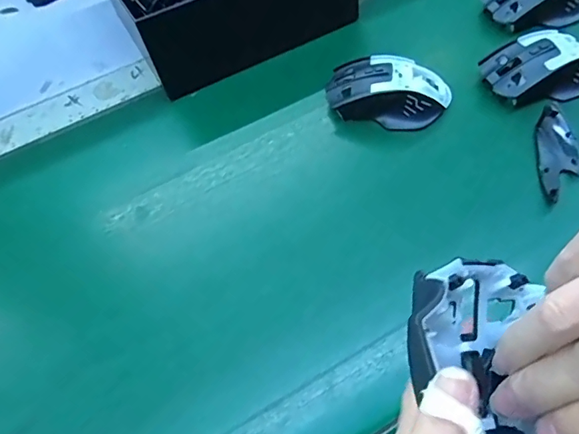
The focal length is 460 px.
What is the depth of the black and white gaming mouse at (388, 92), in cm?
43.7
